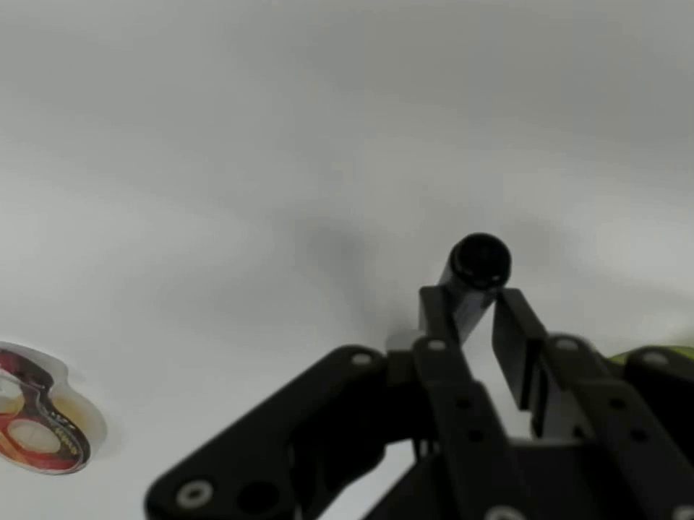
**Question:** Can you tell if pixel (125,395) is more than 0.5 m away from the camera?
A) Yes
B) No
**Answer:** B

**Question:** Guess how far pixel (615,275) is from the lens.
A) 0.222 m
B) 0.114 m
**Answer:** A

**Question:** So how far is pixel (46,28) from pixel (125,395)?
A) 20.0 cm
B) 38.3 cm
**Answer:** A

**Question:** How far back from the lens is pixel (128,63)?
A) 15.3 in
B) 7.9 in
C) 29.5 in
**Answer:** B

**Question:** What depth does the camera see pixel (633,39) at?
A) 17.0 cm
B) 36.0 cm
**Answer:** A

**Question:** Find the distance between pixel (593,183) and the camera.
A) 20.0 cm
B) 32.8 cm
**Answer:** A

